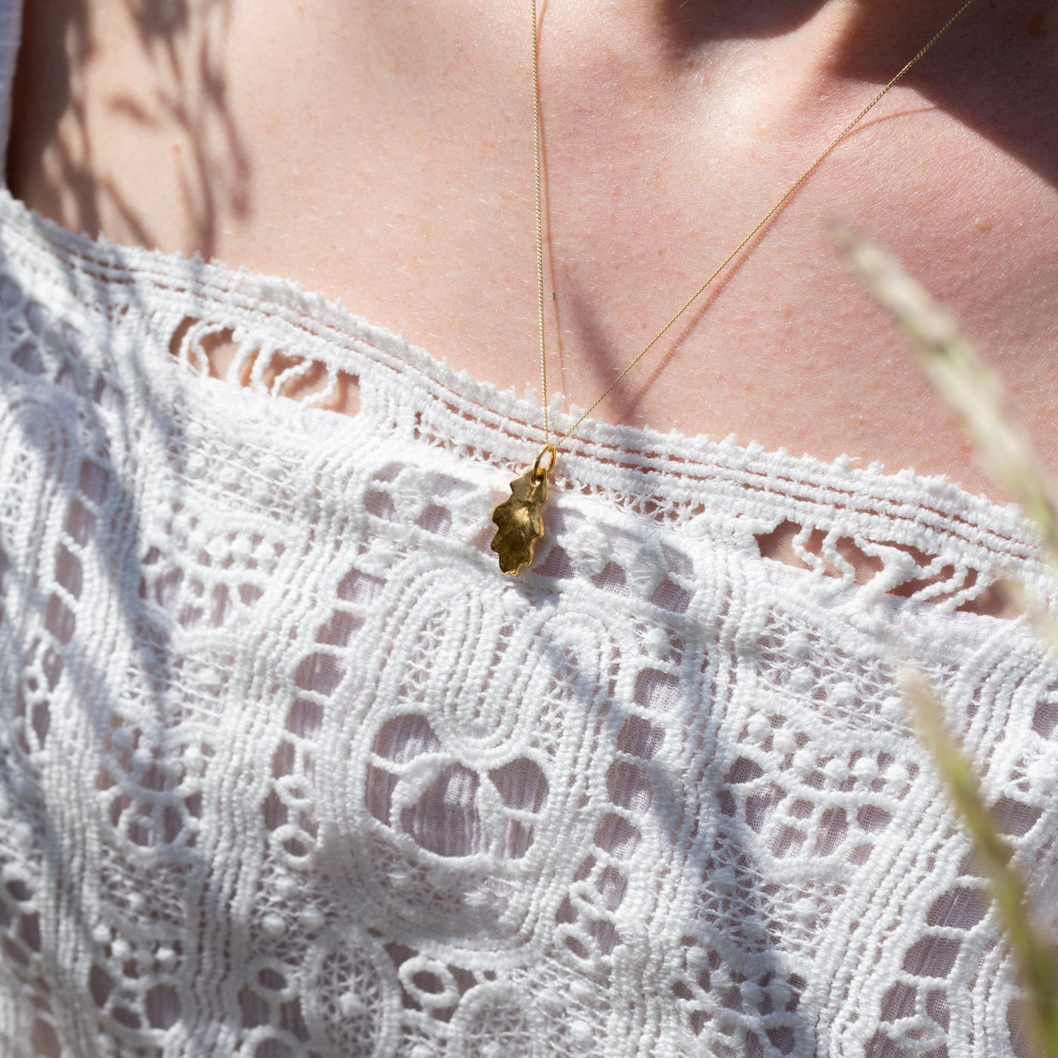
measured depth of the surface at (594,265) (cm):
23
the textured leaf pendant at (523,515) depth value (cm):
21
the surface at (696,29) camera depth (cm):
23
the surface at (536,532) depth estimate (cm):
22
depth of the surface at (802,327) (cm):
22
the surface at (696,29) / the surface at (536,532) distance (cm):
8
